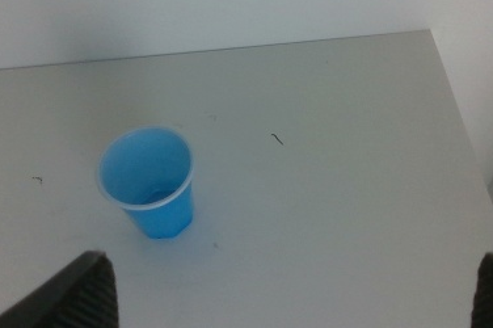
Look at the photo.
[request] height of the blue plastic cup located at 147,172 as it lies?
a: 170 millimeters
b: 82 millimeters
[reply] b: 82 millimeters
